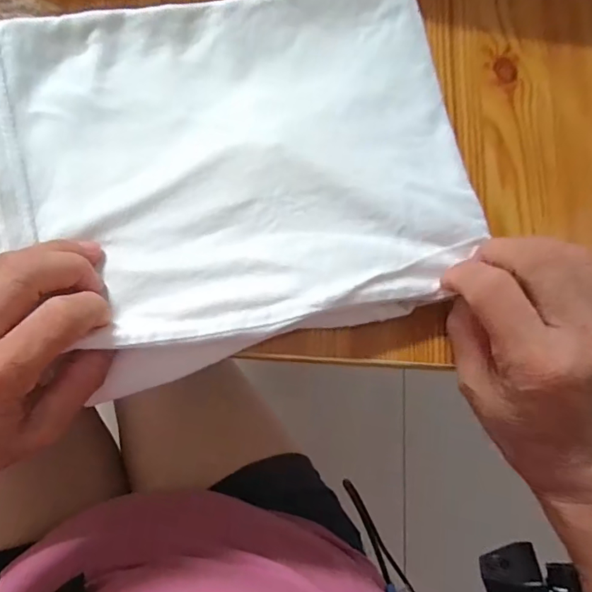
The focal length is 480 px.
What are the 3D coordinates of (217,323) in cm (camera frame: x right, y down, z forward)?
(-4.0, 1.4, 22.8)

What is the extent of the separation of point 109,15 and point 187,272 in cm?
15.6

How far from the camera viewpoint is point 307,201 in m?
0.256

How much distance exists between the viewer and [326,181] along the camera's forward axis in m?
0.259

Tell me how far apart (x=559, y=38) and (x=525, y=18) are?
0.078 feet

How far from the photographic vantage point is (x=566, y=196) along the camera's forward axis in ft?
1.003

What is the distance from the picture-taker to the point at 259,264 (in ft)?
0.801

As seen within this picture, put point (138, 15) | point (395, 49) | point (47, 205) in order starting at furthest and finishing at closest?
point (395, 49) > point (138, 15) > point (47, 205)

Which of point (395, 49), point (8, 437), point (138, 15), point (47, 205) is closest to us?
point (8, 437)

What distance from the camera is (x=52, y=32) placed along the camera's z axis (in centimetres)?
25.4

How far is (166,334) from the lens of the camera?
0.218 meters

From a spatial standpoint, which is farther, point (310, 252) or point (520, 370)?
point (310, 252)

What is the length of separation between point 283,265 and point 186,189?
2.59 inches

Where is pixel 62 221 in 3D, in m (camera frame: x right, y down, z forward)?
(-0.124, -0.039, 0.237)

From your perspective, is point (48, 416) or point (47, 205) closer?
point (48, 416)

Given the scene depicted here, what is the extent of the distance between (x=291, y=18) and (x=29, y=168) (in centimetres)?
17.2

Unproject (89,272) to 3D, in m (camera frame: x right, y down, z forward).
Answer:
(-0.101, -0.011, 0.218)

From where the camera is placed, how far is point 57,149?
246mm

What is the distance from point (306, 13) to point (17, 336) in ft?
0.789

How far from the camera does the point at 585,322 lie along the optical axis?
0.701 ft

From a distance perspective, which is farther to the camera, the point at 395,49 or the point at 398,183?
the point at 395,49

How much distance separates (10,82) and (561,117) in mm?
317

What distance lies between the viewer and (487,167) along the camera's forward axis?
302mm
